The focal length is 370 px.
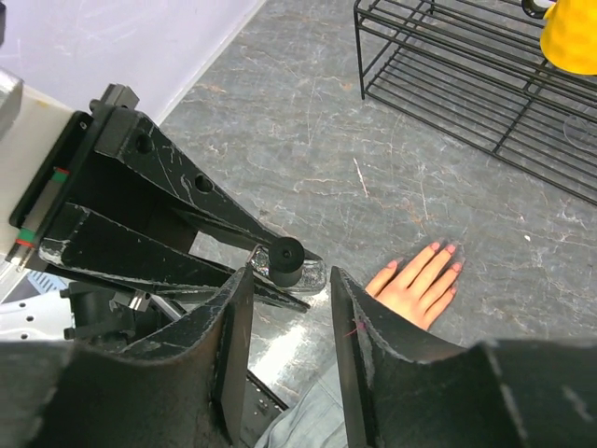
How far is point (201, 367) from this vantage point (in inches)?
2.65

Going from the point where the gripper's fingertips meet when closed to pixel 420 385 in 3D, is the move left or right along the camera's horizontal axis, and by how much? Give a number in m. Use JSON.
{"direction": "right", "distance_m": 0.018}

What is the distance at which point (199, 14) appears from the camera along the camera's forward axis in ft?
2.282

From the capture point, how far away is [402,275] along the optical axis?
45.4 centimetres

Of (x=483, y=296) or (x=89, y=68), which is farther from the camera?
(x=89, y=68)

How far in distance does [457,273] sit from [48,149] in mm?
445

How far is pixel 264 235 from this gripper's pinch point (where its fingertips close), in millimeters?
38

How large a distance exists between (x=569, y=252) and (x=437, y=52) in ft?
1.164

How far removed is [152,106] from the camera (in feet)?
2.358

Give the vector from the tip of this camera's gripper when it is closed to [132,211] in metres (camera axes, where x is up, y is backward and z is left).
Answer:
(0.027, -0.013, 0.071)

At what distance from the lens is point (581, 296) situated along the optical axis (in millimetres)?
424

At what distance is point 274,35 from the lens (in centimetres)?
67.7

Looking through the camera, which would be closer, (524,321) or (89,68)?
(524,321)

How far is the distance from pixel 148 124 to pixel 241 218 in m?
0.059

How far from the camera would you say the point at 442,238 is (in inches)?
19.00

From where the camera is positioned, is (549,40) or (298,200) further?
(298,200)

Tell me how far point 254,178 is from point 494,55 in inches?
16.37

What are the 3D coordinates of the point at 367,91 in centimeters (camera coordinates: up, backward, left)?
(21.3, -58.2, -11.4)

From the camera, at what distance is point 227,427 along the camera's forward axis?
9.0 centimetres

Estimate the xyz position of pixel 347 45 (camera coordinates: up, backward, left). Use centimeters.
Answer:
(31.1, -62.9, -8.8)

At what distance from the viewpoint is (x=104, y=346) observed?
408mm

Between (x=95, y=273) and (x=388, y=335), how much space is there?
10.8cm

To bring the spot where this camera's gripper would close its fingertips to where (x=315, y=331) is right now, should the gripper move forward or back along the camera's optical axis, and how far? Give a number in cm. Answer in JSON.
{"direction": "forward", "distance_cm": 33.3}

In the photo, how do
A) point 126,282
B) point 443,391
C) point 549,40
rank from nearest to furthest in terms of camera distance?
point 443,391 < point 126,282 < point 549,40

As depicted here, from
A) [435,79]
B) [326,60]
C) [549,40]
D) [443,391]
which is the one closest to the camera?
[443,391]

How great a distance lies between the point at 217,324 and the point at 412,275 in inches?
15.72

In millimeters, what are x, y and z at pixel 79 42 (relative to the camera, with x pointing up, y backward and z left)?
(283, -560, 337)
